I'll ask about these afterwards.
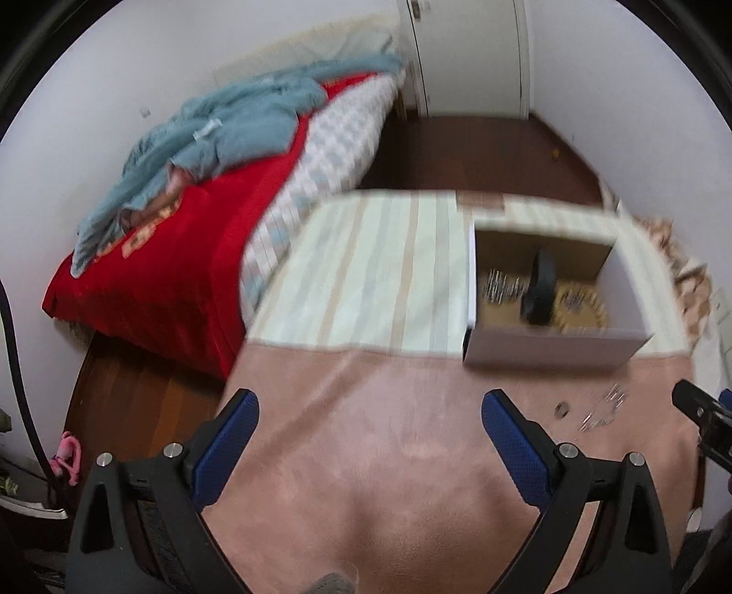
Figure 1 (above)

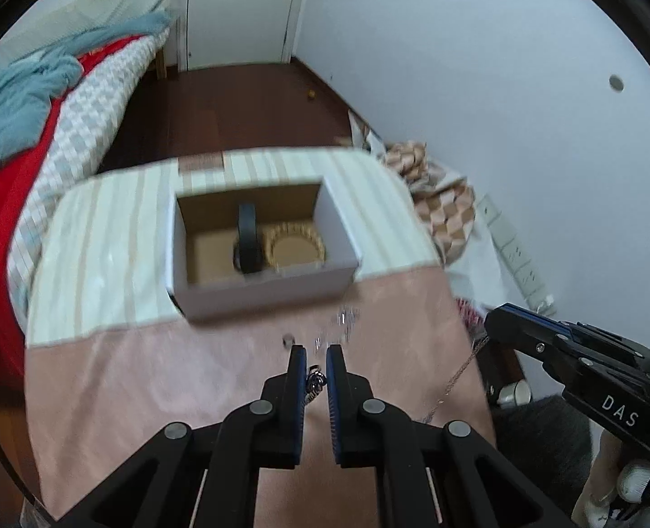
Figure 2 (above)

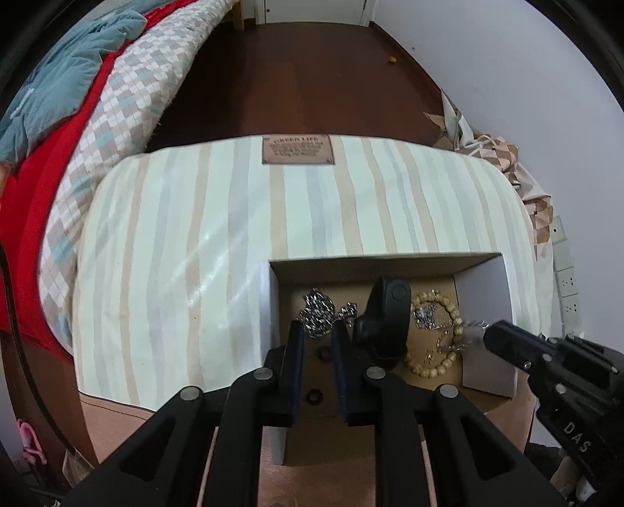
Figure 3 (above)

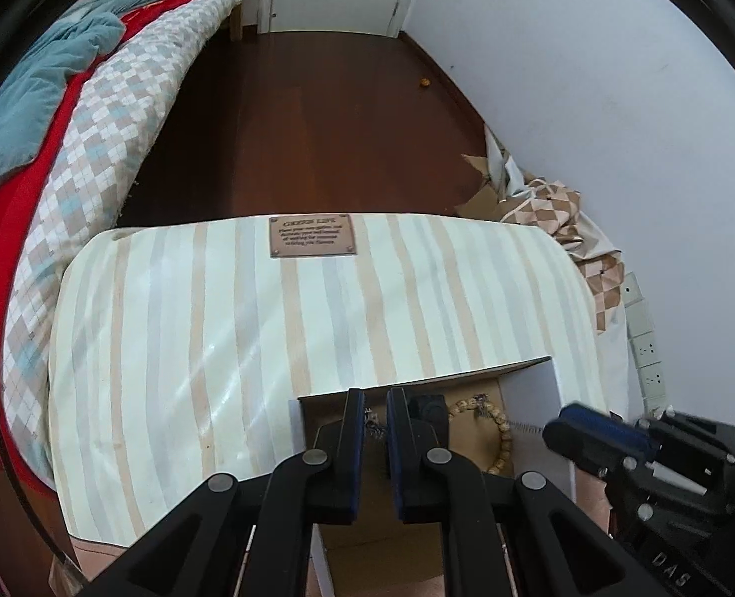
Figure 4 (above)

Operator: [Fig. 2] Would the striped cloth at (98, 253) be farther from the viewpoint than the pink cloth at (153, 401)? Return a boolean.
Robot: True
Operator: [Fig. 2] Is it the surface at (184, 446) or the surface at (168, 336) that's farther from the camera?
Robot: Of the surface at (184, 446) and the surface at (168, 336), the more distant from the viewpoint is the surface at (168, 336).
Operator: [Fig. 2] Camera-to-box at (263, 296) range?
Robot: The box at (263, 296) has a depth from the camera of 0.270 m.
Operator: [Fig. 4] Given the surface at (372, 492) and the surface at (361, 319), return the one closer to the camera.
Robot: When the surface at (372, 492) and the surface at (361, 319) are compared by distance to the camera, the closer is the surface at (372, 492).
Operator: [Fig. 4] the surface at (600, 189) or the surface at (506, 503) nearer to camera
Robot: Between the surface at (600, 189) and the surface at (506, 503), the one that comes first in depth is the surface at (506, 503).
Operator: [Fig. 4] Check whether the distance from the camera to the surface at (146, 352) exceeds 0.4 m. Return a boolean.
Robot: False
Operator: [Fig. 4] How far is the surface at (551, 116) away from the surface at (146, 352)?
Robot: The direct distance between the surface at (551, 116) and the surface at (146, 352) works out to 1.202 m.
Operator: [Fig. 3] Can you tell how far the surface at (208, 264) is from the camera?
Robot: Relative to the camera, the surface at (208, 264) sits at a depth of 0.195 m.
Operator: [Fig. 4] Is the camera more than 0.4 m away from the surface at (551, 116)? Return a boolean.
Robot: True
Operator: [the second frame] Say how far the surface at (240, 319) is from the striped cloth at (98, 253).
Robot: Measured point to point, the surface at (240, 319) and the striped cloth at (98, 253) are 0.220 m apart.
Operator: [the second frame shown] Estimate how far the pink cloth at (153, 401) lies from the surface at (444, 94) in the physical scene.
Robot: Taking depth into account, the surface at (444, 94) and the pink cloth at (153, 401) are 1.179 m apart.
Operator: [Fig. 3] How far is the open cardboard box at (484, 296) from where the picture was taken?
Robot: The open cardboard box at (484, 296) has a depth from the camera of 0.166 m.
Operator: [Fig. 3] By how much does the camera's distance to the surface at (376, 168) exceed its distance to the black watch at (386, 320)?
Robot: The depth offset of the surface at (376, 168) relative to the black watch at (386, 320) is 0.091 m.
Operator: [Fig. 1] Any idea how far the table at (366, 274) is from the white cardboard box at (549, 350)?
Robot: The vector from the table at (366, 274) to the white cardboard box at (549, 350) has a length of 0.224 m.
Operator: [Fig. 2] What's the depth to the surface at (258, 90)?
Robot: The surface at (258, 90) has a depth from the camera of 1.529 m.
